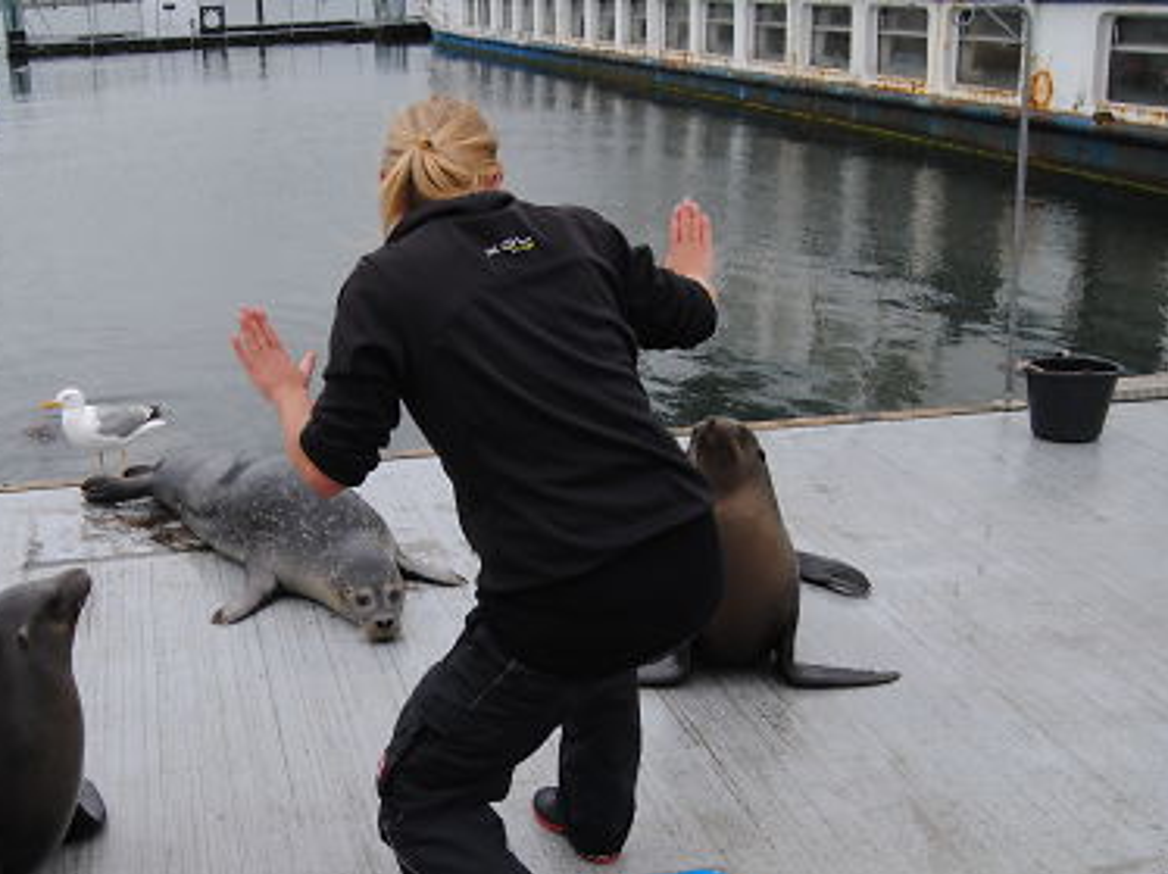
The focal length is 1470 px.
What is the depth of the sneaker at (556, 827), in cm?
299.6
